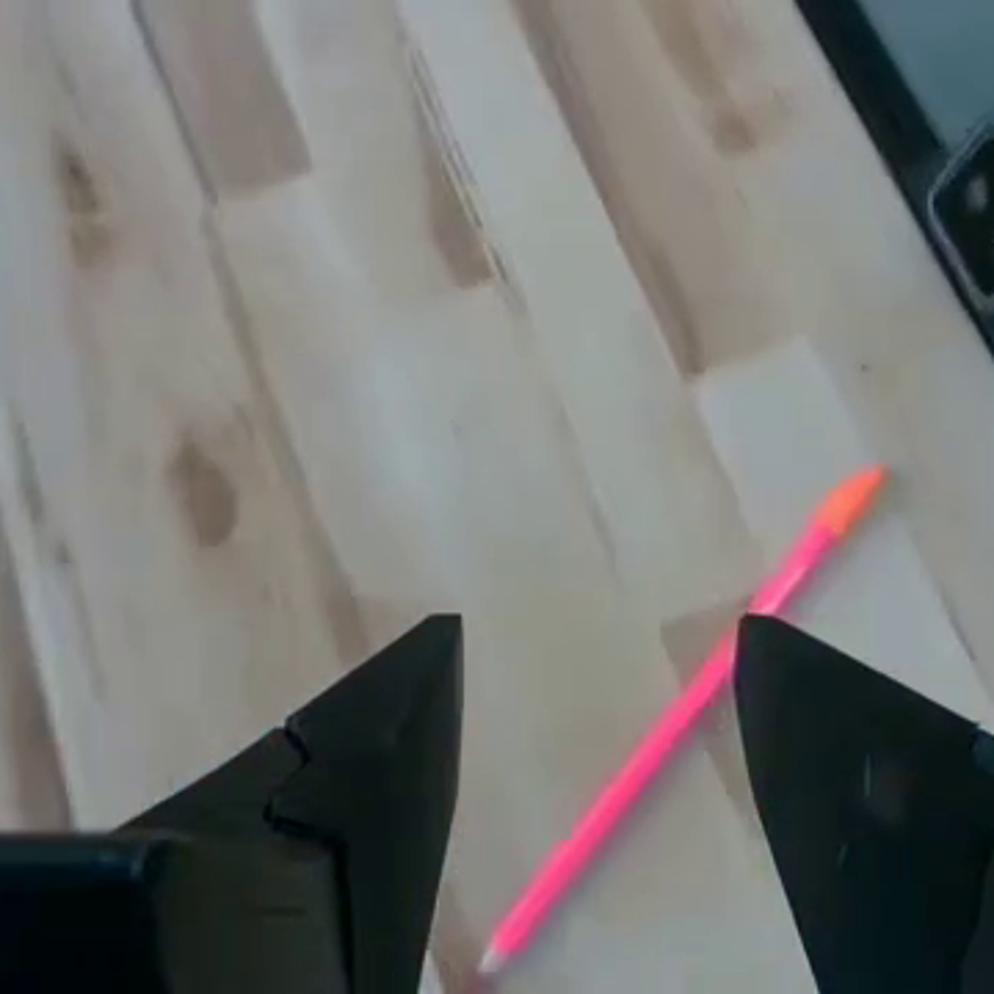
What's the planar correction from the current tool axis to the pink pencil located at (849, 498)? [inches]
right 3.3 and down 1.4
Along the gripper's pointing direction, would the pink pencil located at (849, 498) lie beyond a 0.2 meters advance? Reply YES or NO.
NO
